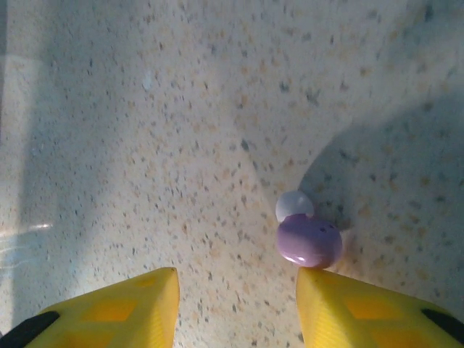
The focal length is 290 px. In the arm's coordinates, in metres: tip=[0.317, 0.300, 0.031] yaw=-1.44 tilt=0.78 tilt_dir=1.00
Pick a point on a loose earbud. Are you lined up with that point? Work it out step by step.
Loose earbud: pixel (309, 243)
Spot straight below the gripper: (268, 267)
Offset right in the image ≈ 0.023 m
Offset up in the image ≈ 0.014 m
Image right, in the arm's axes = (cos(yaw), sin(yaw)) = (cos(-1.44), sin(-1.44)) = (0.130, -0.991)
Image up, in the arm's axes = (-sin(yaw), cos(yaw)) = (0.991, 0.130)
Move = offset right × image right + offset up × image up = 0.023 × (0.130, -0.991) + 0.014 × (0.991, 0.130) = (0.017, -0.021) m
Target = tip + move = (0.317, 0.300) + (0.017, -0.021) = (0.334, 0.279) m
Distance to move = √(0.017² + (-0.021)²) = 0.027 m
Lined up (within 0.02 m)? 0.027 ≥ 0.02, so no
